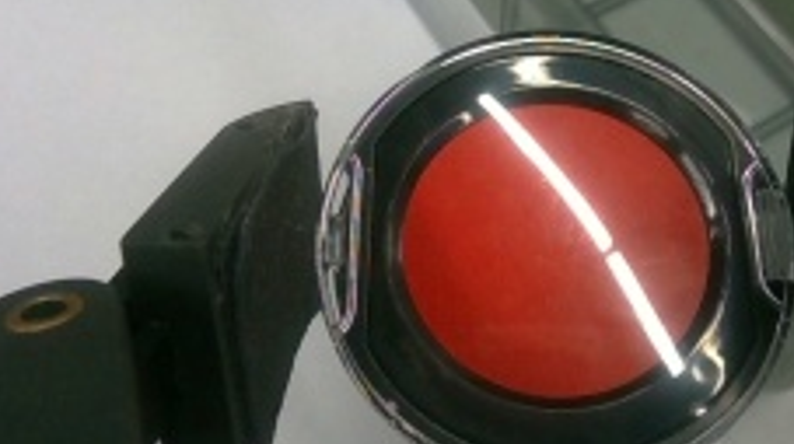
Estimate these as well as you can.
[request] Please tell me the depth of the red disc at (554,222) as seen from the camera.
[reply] I'd say 8.8 centimetres.
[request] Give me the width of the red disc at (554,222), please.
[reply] Roughly 3.5 centimetres.
